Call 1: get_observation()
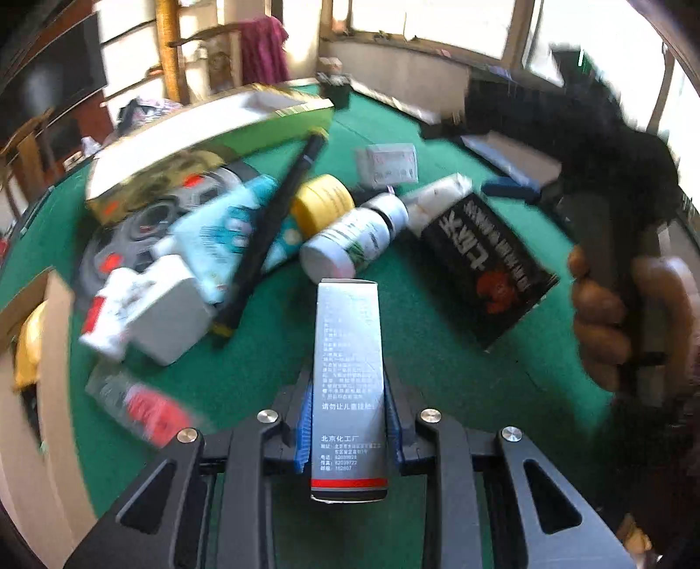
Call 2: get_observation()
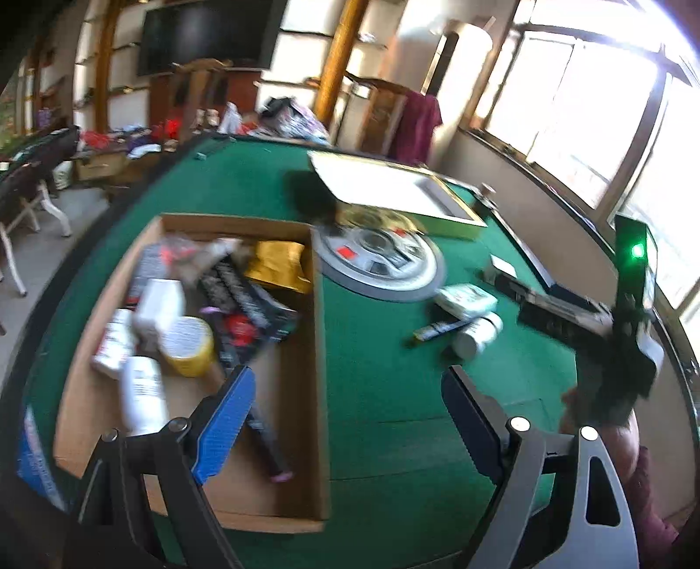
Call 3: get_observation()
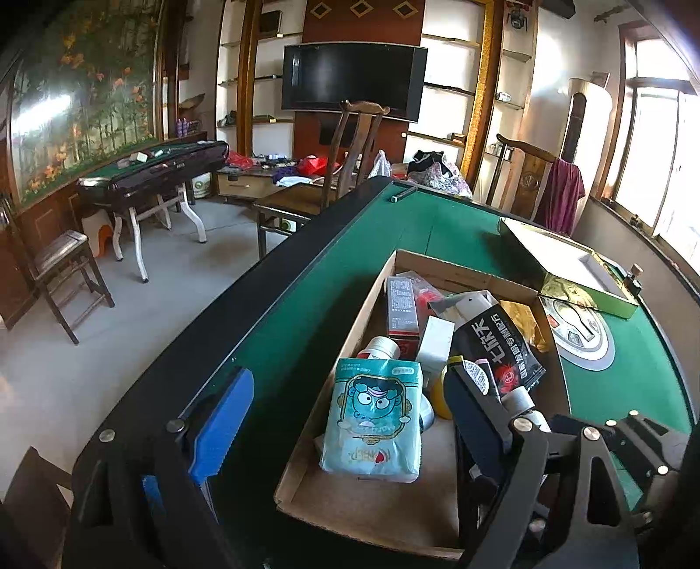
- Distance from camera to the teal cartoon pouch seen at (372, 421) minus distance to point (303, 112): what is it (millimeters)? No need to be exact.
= -1926
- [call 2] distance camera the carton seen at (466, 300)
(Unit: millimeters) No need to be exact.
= 319
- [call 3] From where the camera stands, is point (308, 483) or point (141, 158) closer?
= point (308, 483)
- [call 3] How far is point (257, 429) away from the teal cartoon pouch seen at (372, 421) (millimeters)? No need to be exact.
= 95
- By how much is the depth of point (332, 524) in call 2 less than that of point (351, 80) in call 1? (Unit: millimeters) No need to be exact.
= 201
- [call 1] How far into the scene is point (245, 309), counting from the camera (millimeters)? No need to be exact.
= 157
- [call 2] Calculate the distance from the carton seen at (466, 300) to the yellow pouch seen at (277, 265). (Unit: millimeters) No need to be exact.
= 230
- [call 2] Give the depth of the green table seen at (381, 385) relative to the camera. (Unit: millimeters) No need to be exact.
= 240
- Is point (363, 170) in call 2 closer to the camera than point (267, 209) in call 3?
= Yes
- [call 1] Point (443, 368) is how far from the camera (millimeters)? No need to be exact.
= 143
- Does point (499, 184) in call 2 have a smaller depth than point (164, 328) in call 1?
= No
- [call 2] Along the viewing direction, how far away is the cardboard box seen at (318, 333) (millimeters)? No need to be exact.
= 218
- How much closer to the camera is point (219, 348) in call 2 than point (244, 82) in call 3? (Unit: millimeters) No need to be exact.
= 1732
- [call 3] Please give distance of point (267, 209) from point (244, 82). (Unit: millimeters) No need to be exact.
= 1984
